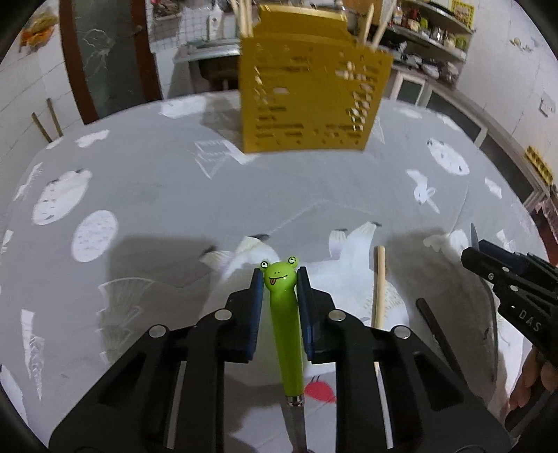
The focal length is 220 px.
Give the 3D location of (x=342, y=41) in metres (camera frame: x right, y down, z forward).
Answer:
(0.058, -0.163, 0.137)

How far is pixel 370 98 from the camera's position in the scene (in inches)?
7.46

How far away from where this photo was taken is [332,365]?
0.370 ft

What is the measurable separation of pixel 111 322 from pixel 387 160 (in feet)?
1.074

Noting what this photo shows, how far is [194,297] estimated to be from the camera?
134 mm

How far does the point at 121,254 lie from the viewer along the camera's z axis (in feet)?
0.471

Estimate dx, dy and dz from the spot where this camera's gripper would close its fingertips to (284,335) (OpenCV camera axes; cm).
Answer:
(0.3, 2.5, -2.7)

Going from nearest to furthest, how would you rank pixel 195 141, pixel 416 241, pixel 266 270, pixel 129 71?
pixel 266 270, pixel 416 241, pixel 195 141, pixel 129 71

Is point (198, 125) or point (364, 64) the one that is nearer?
point (364, 64)

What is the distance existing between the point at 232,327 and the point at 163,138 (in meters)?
0.255

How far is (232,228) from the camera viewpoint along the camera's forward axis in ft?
0.551

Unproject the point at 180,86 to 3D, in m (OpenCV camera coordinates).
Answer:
(-0.650, -0.900, 1.111)

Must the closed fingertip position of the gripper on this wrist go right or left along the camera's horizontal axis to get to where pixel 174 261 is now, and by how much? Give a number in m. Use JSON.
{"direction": "left", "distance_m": 0.078}

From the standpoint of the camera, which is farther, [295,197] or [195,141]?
[195,141]

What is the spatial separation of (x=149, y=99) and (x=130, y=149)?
1334mm

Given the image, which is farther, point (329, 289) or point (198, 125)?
point (198, 125)

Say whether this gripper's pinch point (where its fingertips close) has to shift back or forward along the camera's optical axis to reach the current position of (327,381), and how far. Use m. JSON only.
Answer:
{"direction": "back", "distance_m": 0.025}

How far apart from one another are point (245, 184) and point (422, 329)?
198mm

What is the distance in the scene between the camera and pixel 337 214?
18.3 cm

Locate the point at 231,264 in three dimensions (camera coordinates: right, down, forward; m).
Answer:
(-0.034, 0.030, 0.151)

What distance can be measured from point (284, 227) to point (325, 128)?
124 millimetres

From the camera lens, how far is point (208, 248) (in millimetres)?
156

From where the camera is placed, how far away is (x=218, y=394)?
40 millimetres

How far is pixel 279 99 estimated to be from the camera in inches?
7.08

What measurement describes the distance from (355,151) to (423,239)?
133 mm

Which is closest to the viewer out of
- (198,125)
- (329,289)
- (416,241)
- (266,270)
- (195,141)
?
(266,270)

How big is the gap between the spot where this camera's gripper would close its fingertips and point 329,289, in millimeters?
40
